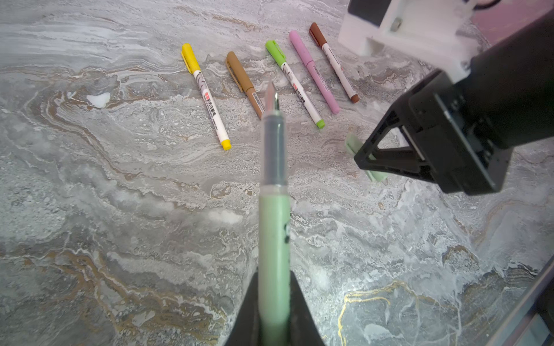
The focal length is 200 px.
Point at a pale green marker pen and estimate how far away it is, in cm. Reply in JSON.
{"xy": [274, 261], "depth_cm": 6.5}
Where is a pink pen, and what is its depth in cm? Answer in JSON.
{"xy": [301, 48], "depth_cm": 28.4}
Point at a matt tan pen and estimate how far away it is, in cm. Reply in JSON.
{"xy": [235, 69], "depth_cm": 24.7}
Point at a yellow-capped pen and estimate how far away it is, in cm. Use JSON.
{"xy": [193, 67], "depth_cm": 23.6}
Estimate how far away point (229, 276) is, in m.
0.18
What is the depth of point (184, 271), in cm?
17.3
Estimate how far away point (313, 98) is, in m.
0.27
